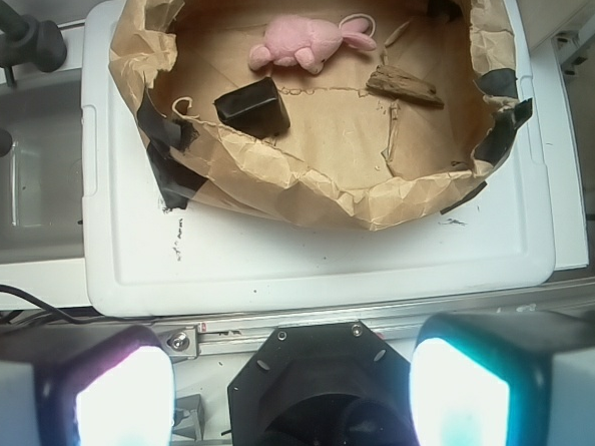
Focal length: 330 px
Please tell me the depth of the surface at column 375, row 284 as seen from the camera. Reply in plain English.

In this image, the depth of the surface at column 375, row 284 is roughly 28.7 centimetres.

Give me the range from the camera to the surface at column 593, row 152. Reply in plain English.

Judging by eye, the surface at column 593, row 152 is 30.4 centimetres from the camera.

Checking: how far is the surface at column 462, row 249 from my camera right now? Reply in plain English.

The distance between the lens and the surface at column 462, row 249 is 29.2 centimetres.

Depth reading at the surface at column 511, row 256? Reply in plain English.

From the lens, the surface at column 511, row 256 is about 29.3 centimetres away.

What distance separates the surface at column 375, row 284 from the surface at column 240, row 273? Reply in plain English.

The surface at column 375, row 284 and the surface at column 240, row 273 are 11.7 centimetres apart.

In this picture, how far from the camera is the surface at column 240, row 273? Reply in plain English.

The z-distance from the camera to the surface at column 240, row 273 is 28.5 centimetres.

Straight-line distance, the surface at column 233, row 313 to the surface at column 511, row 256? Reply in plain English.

Going straight from the surface at column 233, row 313 to the surface at column 511, row 256 covers 25.1 centimetres.

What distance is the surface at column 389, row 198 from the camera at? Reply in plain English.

In camera coordinates, the surface at column 389, row 198 has a depth of 17.7 centimetres.

